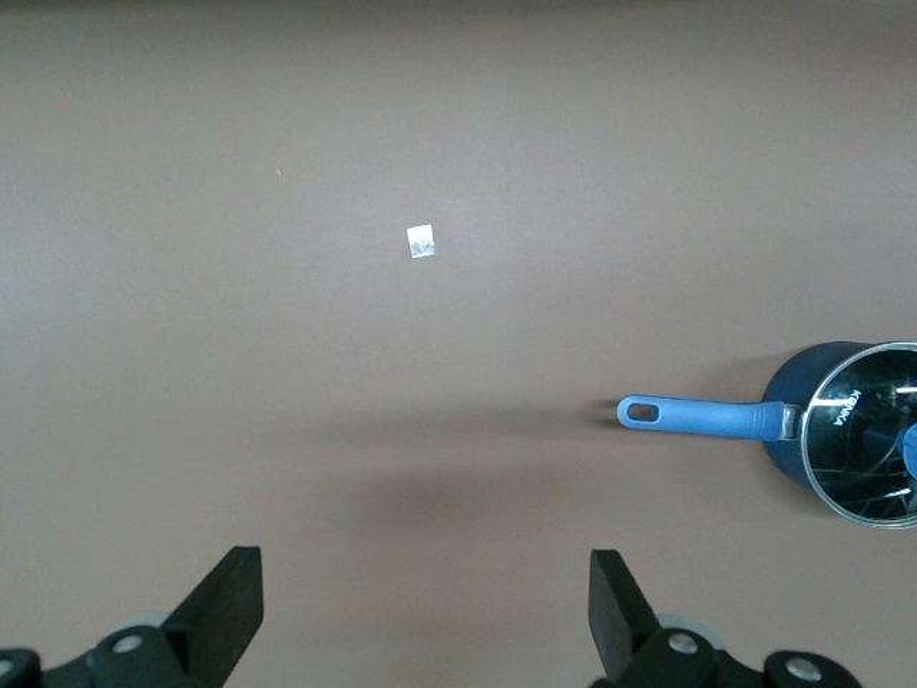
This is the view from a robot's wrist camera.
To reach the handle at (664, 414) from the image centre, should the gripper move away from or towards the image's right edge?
Towards
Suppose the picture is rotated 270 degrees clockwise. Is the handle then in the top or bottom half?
Top
